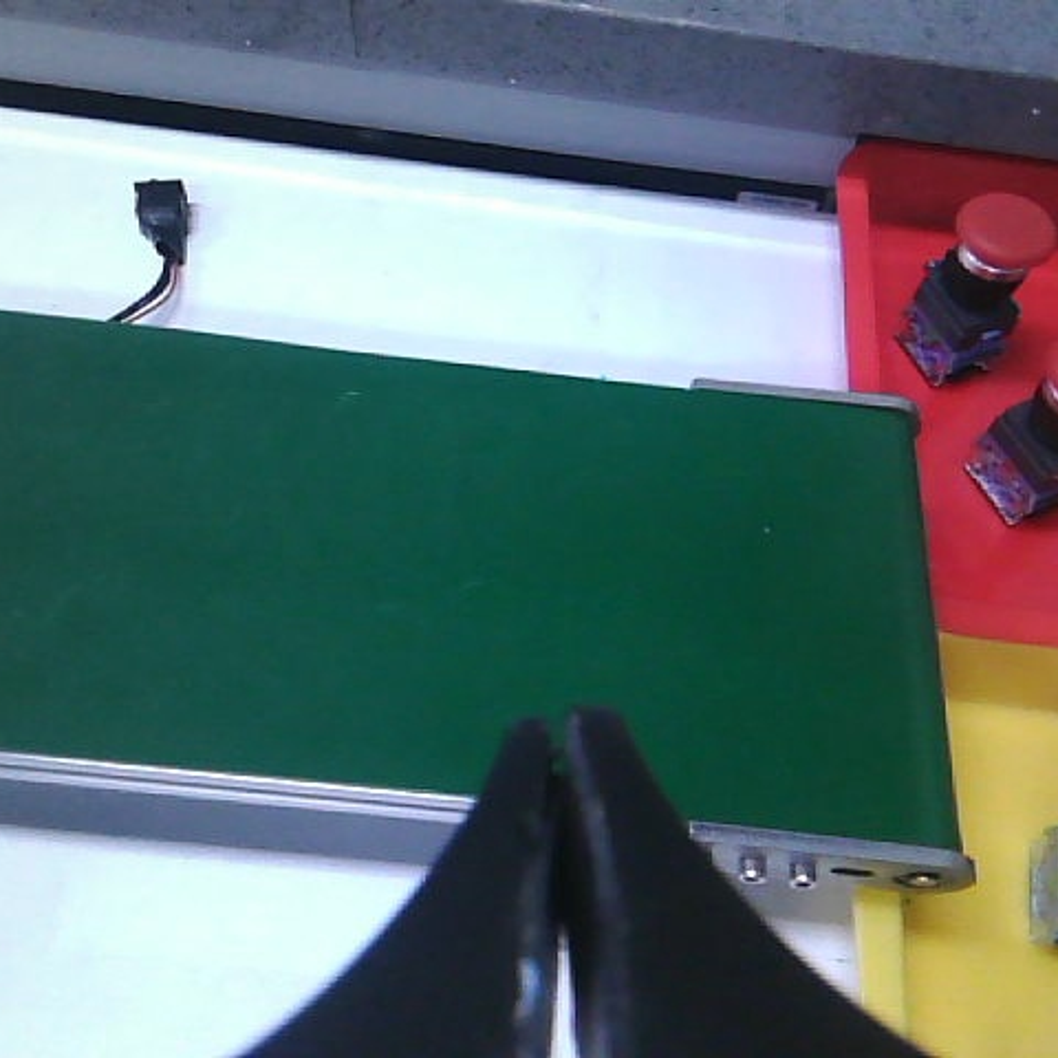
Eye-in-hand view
[INFO] the red button cap seen at <1008, 230> est. width (centimetres): 3.5
